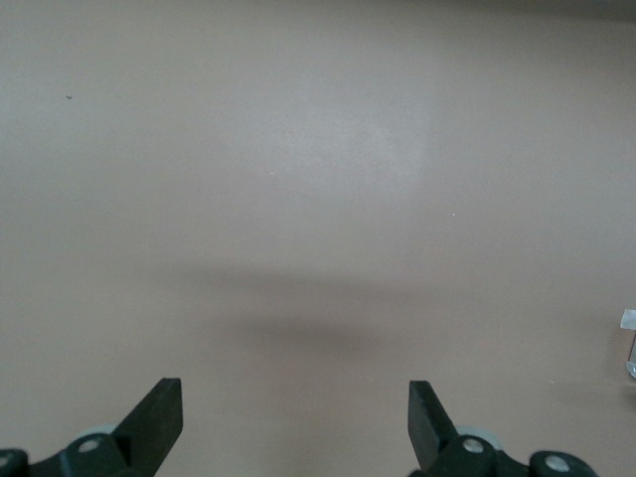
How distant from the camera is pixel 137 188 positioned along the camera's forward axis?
0.563m

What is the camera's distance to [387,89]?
543 millimetres

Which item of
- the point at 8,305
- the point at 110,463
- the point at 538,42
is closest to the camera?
the point at 110,463

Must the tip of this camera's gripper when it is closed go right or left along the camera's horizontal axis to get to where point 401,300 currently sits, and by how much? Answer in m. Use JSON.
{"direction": "right", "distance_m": 0.133}

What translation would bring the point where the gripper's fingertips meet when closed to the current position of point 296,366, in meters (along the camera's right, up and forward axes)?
(-0.028, -0.129, 0.433)

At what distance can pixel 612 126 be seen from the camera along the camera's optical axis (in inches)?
21.56

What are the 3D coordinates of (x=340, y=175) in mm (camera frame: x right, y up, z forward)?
(28, 98, 559)

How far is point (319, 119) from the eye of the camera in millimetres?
549

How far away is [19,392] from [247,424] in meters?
0.365

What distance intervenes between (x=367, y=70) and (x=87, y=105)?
403mm

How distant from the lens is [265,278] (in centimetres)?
58.0

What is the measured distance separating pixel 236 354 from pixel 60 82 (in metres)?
0.470

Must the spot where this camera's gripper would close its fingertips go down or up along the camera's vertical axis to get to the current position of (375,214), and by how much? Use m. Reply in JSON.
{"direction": "up", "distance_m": 0.104}

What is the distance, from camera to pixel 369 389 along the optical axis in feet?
1.971

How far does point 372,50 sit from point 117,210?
1.426 ft

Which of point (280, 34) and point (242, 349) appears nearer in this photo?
point (280, 34)

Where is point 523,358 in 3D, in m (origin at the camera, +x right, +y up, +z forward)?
(0.314, -0.179, 0.594)

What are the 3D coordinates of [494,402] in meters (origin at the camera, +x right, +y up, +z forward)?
(0.273, -0.253, 0.603)

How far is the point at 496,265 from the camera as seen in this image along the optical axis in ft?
1.888

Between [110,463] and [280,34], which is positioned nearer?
[110,463]

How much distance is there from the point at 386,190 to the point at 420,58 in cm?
19.0

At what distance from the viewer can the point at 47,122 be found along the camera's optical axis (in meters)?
0.552

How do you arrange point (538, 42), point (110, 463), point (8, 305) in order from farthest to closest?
point (8, 305) > point (538, 42) > point (110, 463)

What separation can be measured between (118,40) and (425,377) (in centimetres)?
66.9

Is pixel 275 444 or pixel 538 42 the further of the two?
pixel 275 444

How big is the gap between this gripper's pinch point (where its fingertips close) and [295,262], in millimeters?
414

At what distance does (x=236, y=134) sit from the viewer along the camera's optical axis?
1.813 ft
